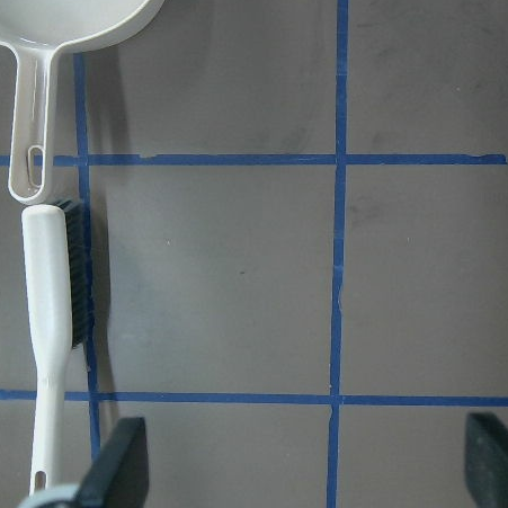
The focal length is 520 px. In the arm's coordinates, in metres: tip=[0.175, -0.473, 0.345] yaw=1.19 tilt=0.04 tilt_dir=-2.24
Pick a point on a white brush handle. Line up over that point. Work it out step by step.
White brush handle: pixel (43, 221)
Spot straight below the gripper: (292, 268)
Gap right in the image ≈ -0.214 m
Gap up in the image ≈ 0.053 m
Image right, in the arm's axes = (cos(yaw), sin(yaw)) = (cos(1.19), sin(1.19)) = (0.372, 0.928)
Image up, in the arm's axes = (-sin(yaw), cos(yaw)) = (-0.928, 0.372)
Move = gap right × image right + gap up × image up = -0.214 × (0.372, 0.928) + 0.053 × (-0.928, 0.372) = (-0.129, -0.179) m
New position = tip + move = (0.175, -0.473) + (-0.129, -0.179) = (0.046, -0.652) m
Distance to move = √((-0.129)² + (-0.179)²) = 0.221 m
Already lined up (within 0.02 m)? 0.221 ≥ 0.02, so no
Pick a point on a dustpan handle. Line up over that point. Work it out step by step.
Dustpan handle: pixel (33, 122)
Spot straight below the gripper: (292, 268)
Gap right in the image ≈ -0.225 m
Gap up in the image ≈ 0.139 m
Image right, in the arm's axes = (cos(yaw), sin(yaw)) = (cos(1.19), sin(1.19)) = (0.372, 0.928)
Image up, in the arm's axes = (-sin(yaw), cos(yaw)) = (-0.928, 0.372)
Move = gap right × image right + gap up × image up = -0.225 × (0.372, 0.928) + 0.139 × (-0.928, 0.372) = (-0.213, -0.157) m
New position = tip + move = (0.175, -0.473) + (-0.213, -0.157) = (-0.038, -0.630) m
Distance to move = √((-0.213)² + (-0.157)²) = 0.265 m
Already lined up (within 0.02 m)? 0.265 ≥ 0.02, so no
